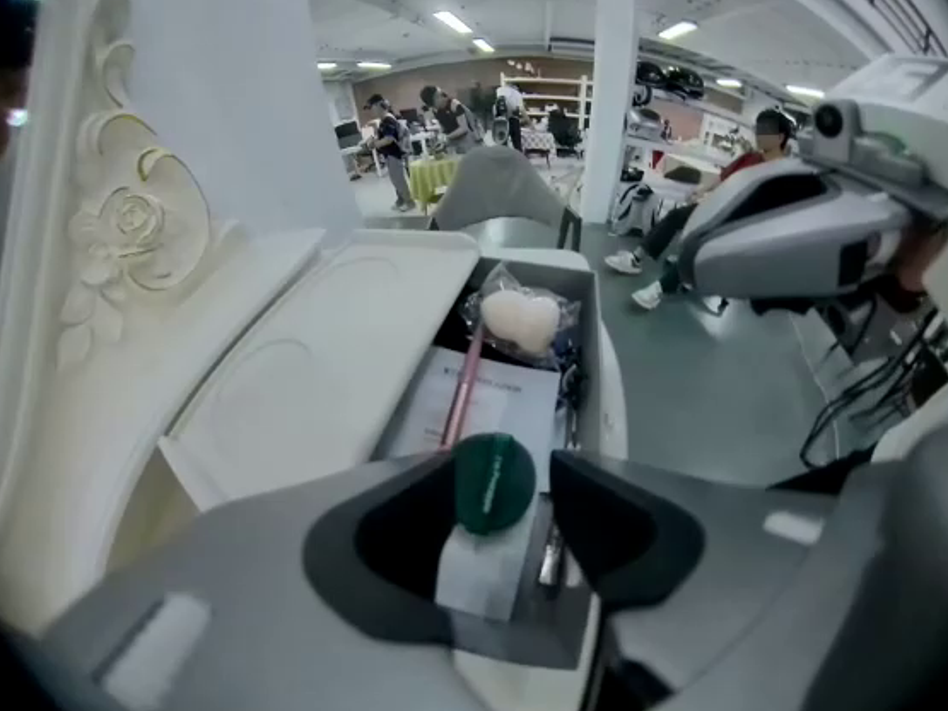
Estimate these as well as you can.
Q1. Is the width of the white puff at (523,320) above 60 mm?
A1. no

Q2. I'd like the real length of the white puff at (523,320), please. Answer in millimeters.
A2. about 53 mm

